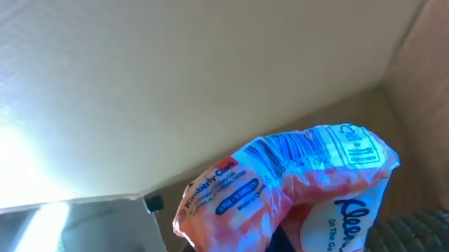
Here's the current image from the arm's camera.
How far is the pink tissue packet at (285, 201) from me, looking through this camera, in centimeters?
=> 8.6
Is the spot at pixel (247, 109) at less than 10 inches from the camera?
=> no
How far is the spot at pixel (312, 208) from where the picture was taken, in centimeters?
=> 9.8
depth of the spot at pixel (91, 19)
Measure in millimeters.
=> 200
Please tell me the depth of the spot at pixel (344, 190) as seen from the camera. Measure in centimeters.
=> 9.2
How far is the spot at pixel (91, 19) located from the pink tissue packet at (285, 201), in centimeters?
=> 17.6
